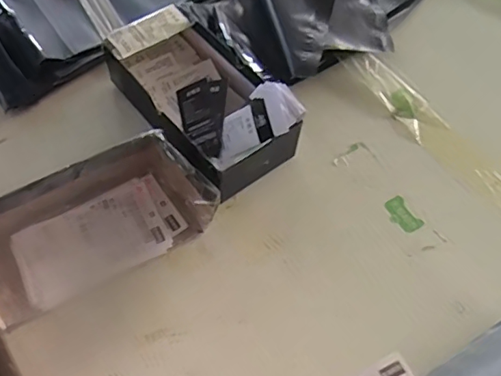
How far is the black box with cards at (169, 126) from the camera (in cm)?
54.6
